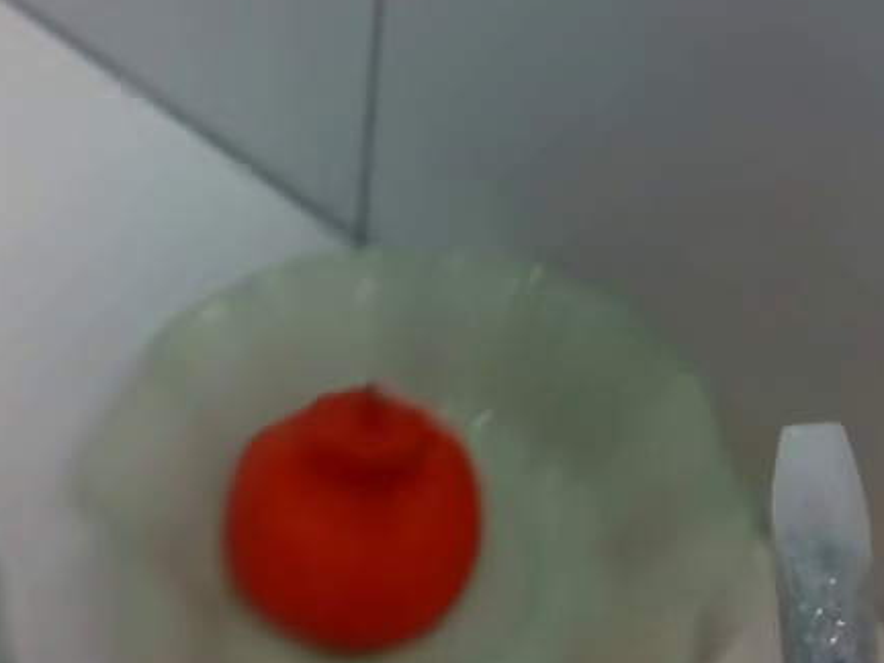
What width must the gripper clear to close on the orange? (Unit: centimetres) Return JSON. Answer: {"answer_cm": 8.5}
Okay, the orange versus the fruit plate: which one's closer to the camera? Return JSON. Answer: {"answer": "orange"}
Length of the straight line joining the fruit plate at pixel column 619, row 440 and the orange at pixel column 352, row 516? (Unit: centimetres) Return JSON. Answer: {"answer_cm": 11.1}
